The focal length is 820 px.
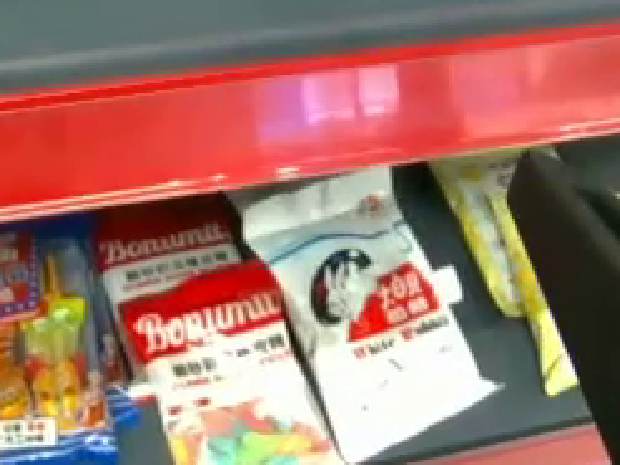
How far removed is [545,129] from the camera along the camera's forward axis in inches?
11.95

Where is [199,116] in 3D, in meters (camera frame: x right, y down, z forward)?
(-0.034, -0.035, 0.251)

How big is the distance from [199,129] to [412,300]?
447 mm

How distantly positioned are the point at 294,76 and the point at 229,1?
0.121 ft

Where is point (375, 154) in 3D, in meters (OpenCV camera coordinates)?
(0.020, -0.026, 0.281)

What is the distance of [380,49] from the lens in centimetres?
27.1

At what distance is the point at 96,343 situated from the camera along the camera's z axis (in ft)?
1.991

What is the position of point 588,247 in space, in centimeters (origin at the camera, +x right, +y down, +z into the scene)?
(3.5, 0.2, 11.7)

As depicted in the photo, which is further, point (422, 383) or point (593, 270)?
point (422, 383)

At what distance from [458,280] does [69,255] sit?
334 millimetres

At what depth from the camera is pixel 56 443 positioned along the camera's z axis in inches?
21.72

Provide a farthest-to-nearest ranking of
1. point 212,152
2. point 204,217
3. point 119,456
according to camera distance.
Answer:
1. point 204,217
2. point 119,456
3. point 212,152

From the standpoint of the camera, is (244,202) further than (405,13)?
Yes

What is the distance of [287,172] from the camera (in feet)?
0.891

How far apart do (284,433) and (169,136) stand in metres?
0.403

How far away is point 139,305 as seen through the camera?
2.060 ft

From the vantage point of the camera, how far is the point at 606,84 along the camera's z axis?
304mm

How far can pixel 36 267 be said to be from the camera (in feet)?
2.060

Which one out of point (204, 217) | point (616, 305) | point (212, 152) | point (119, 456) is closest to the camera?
point (616, 305)

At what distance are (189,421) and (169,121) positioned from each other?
38.7cm

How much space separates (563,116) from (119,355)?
41.6 cm

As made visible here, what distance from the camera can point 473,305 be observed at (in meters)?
0.735

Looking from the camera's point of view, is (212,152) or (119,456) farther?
(119,456)
